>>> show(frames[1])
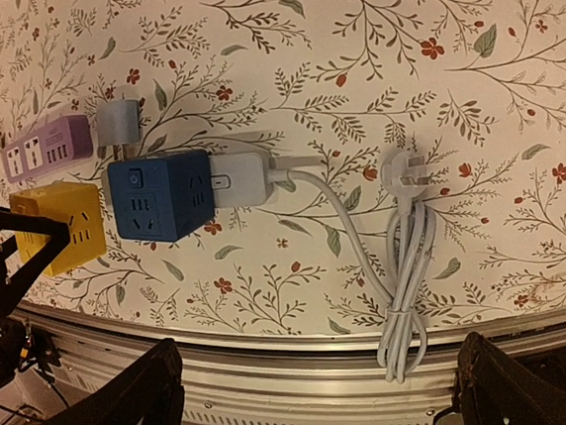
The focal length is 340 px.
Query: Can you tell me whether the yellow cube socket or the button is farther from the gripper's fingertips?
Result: The yellow cube socket
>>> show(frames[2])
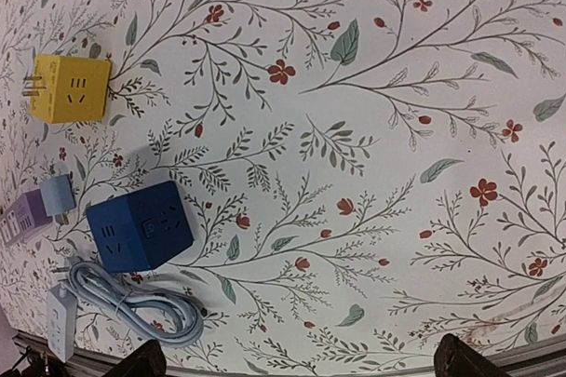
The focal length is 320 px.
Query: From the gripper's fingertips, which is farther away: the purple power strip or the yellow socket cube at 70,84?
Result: The purple power strip
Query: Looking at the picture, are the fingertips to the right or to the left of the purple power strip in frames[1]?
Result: Right
